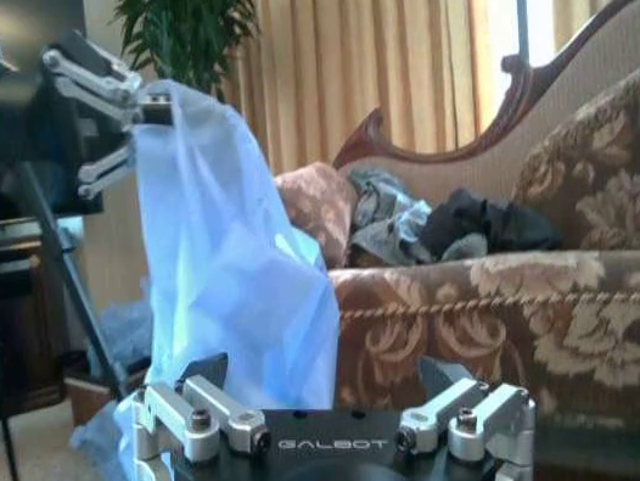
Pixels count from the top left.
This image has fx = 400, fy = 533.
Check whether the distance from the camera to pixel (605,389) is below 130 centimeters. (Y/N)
Y
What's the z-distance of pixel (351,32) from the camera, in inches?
Depth: 98.2 inches.
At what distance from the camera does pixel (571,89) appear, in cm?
158.5 centimeters or so.
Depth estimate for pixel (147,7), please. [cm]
Somewhere near 198.5 centimeters.
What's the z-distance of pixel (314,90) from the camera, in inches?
About 103.9 inches.
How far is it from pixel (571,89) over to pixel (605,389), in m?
It comes to 1.188 meters.
